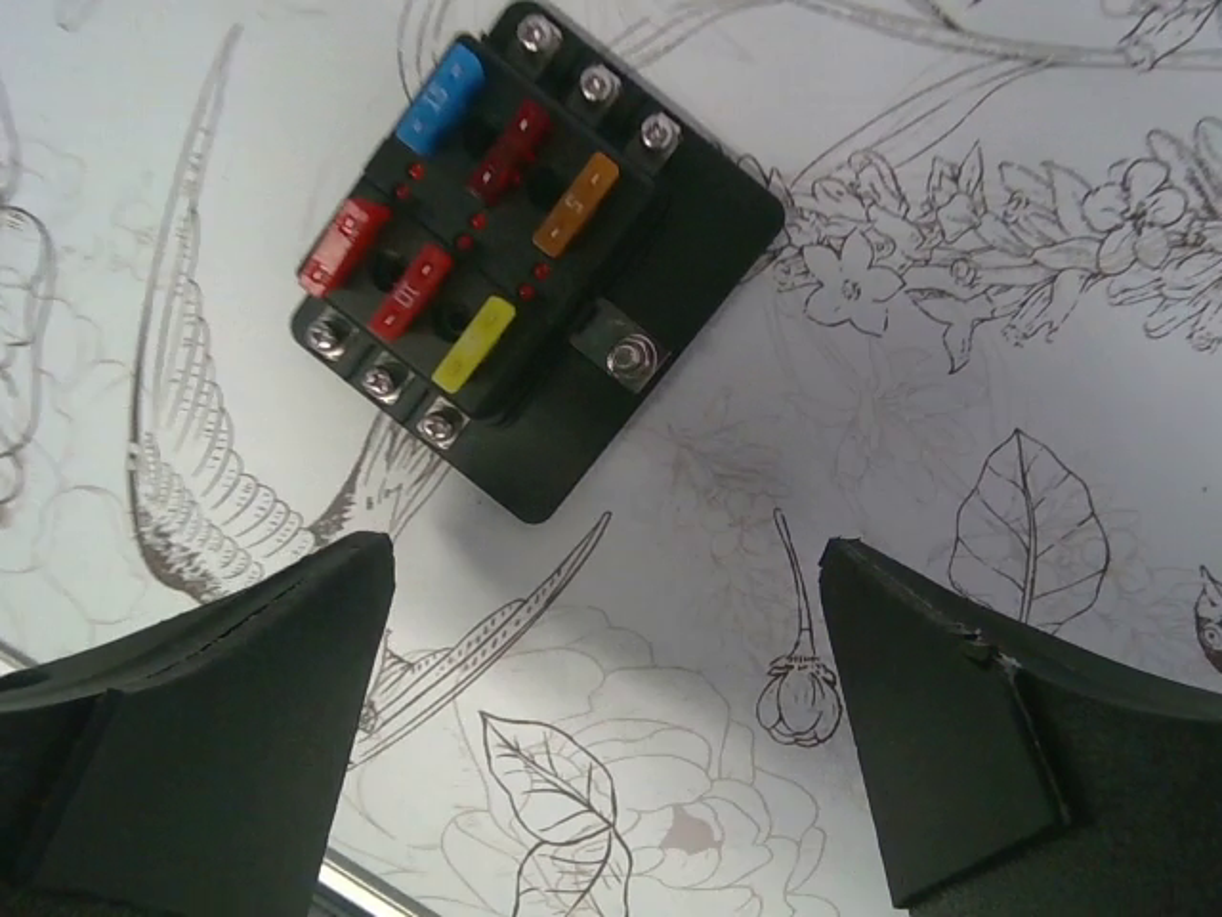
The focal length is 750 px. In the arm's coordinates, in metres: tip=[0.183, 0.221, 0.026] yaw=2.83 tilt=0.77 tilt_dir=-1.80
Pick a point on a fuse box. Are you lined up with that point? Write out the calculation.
Fuse box: at (545, 230)
Spot straight below the gripper: (598, 534)
Offset right in the picture ≈ -0.006 m
Offset up in the picture ≈ 0.060 m
Picture right, in the arm's axes = (cos(yaw), sin(yaw)) = (cos(2.83), sin(2.83)) = (-0.952, 0.307)
Picture up, in the arm's axes = (-sin(yaw), cos(yaw)) = (-0.307, -0.952)
Move = offset right × picture right + offset up × picture up = -0.006 × (-0.952, 0.307) + 0.060 × (-0.307, -0.952) = (-0.013, -0.059) m
Target = tip + move = (0.183, 0.221) + (-0.013, -0.059) = (0.170, 0.162) m
Length of the move = √((-0.013)² + (-0.059)²) = 0.060 m
Lined up (within 0.02 m)? 0.060 ≥ 0.02, so no
